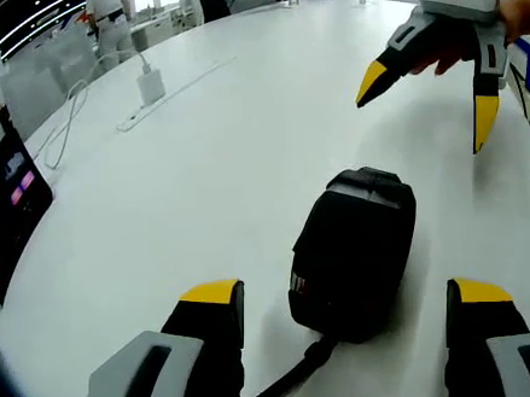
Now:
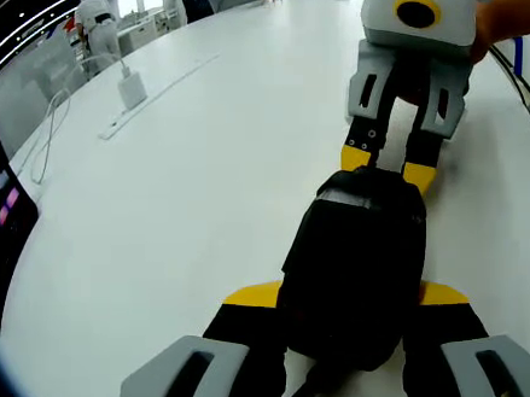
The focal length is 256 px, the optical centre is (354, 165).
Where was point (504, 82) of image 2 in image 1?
[509, 97]
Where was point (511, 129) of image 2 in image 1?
[512, 142]
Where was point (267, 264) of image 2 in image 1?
[278, 251]
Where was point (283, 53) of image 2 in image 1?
[299, 58]
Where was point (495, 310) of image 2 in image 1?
hidden
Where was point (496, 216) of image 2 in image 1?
[490, 221]
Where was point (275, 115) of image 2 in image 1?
[291, 118]
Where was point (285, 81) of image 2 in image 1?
[301, 86]
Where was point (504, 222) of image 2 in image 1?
[496, 227]
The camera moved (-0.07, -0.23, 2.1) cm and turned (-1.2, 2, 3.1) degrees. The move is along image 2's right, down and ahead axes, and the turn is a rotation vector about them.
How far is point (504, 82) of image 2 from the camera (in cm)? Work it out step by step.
Match in image 1: (509, 97)
Lens distortion: too large to triangulate
Depth by eye ≈ 38.6 cm
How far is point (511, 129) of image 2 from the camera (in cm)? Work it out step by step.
Match in image 1: (512, 142)
Lens distortion: too large to triangulate
Depth by eye ≈ 27.6 cm
